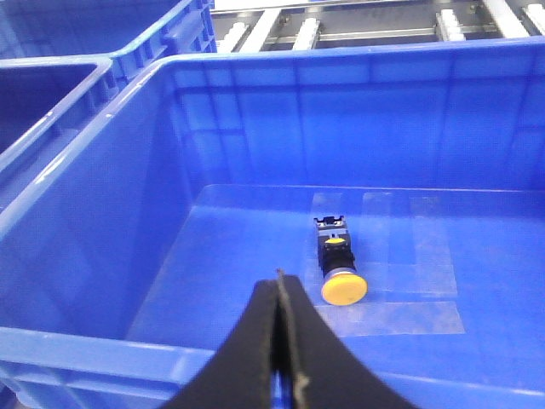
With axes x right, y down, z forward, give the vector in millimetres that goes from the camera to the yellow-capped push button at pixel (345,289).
66, 82, 366
